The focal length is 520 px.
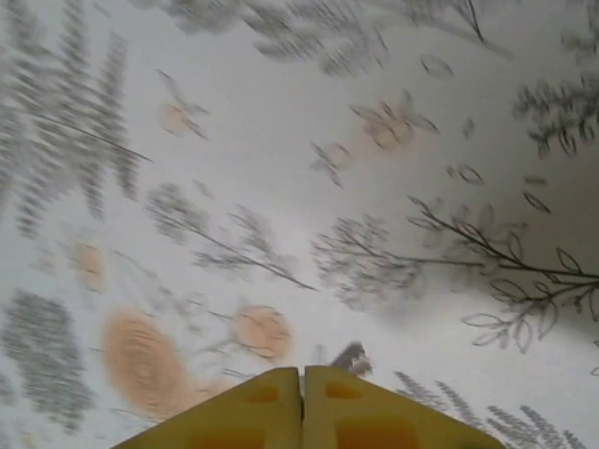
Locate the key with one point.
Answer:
(346,359)

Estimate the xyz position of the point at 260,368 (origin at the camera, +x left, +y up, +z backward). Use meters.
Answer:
(0.011, -0.042, -0.154)

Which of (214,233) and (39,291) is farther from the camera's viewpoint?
(39,291)

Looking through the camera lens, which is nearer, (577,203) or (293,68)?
(577,203)

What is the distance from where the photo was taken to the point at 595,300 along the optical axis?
10.4 cm

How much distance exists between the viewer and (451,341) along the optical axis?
0.400ft

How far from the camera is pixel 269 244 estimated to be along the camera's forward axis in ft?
0.463

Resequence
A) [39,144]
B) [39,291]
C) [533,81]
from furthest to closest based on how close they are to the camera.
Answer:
1. [39,291]
2. [39,144]
3. [533,81]

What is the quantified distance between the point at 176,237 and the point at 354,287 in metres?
0.059

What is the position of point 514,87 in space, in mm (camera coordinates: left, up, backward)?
(-42, 27, -101)

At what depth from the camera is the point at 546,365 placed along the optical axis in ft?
0.369

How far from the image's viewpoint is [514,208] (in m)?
0.107

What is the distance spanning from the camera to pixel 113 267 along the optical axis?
0.177m

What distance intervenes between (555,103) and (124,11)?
0.116 m

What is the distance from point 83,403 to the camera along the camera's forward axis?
20.8 cm

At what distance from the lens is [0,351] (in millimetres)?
232

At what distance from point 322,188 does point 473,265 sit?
39mm

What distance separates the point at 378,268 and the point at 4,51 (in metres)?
0.151
